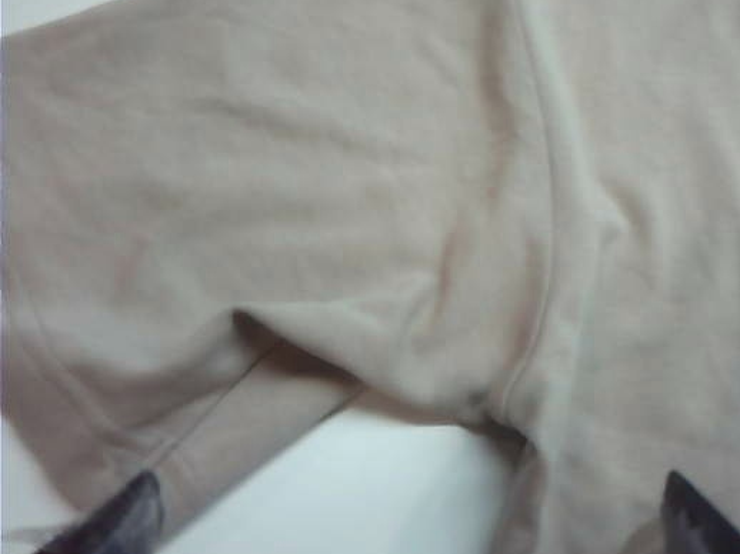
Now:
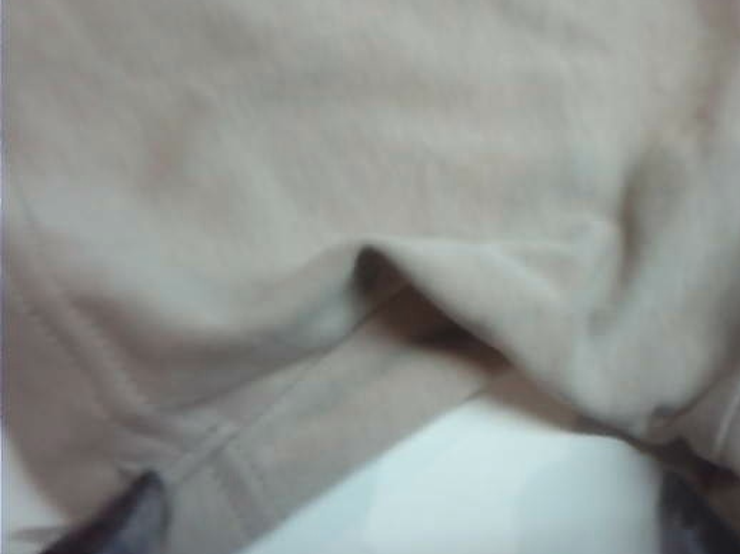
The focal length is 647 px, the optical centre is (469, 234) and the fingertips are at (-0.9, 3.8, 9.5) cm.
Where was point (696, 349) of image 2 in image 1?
[497, 350]
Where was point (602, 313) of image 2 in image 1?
[423, 336]
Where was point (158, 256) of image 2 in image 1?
[121, 339]
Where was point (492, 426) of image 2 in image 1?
[359, 427]
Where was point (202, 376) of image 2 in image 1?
[144, 403]
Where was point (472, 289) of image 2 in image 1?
[310, 328]
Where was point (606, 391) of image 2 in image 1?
[431, 389]
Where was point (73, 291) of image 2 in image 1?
[67, 364]
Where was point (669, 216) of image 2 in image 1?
[466, 263]
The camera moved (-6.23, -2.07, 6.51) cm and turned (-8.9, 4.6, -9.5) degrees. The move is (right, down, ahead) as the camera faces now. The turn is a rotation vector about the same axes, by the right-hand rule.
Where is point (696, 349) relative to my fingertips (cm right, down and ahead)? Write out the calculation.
Same point in image 1: (497, 350)
Lens distortion: small
Without the rotation = (497, 350) rotated by (8.9, -4.6, 9.5) degrees = (434, 247)
Parallax in x = 434 - 696 = -262 px
Pixels from centre = 434 - 469 = -35 px
Depth = (focal length * move right - pixels from centre * move ahead) / parallax = (647 * (-6.23) - (-35) * 6.51) / (-262) = (-4030.81 - (-227.85)) / (-262) = -3802.96 / (-262) = 14.5 cm
Right of the camera = (x - centre x) * depth / focal length = (696 - 469) * 14.5 / 647 = 5.1 cm
Down from the camera = (y - centre y) * depth / focal length = (349 - 234) * 14.5 / 647 = 2.6 cm
From the fingertips = (right, down, depth) - fingertips = (5.1, 2.6, 14.5) - (-0.9, 3.8, 9.5) = (6.0, -1.2, 5.0) cm
Would the fingertips close on that exact spot? no
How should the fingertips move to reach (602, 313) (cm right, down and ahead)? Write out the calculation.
Same point in image 1: (423, 336)
Lens distortion: small
Without the rotation = (423, 336) rotated by (8.9, -4.6, 9.5) degrees = (363, 222)
Parallax in x = 363 - 602 = -239 px
Pixels from centre = 363 - 469 = -106 px
Depth = (focal length * move right - pixels from centre * move ahead) / parallax = (647 * (-6.23) - (-106) * 6.51) / (-239) = (-4030.81 - (-690.06)) / (-239) = -3340.75 / (-239) = 14.0 cm
Right of the camera = (x - centre x) * depth / focal length = (602 - 469) * 14.0 / 647 = 2.9 cm
Down from the camera = (y - centre y) * depth / focal length = (313 - 234) * 14.0 / 647 = 1.7 cm
From the fingertips = (right, down, depth) - fingertips = (2.9, 1.7, 14.0) - (-0.9, 3.8, 9.5) = (3.8, -2.1, 4.5) cm
Would the fingertips close on that exact spot? no
